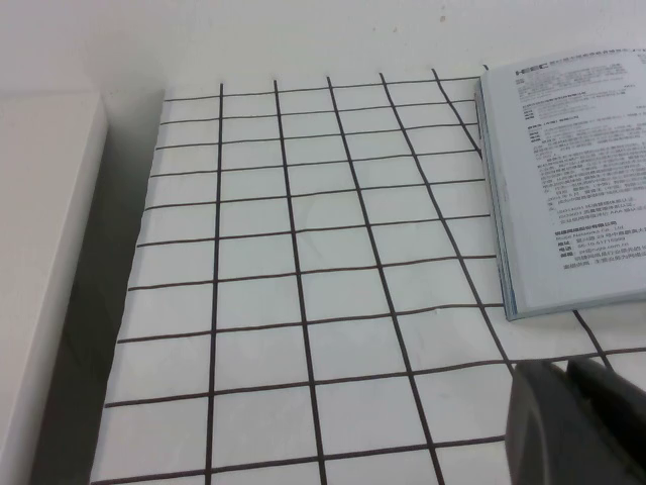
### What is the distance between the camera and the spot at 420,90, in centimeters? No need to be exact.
Around 56 cm

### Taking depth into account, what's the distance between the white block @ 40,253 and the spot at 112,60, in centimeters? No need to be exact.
Around 24 cm

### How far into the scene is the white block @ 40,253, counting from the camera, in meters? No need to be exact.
Around 0.40 m

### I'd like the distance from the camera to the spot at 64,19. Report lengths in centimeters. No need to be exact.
Around 53 cm

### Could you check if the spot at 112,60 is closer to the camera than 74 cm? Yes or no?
Yes

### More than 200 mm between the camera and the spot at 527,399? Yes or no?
No

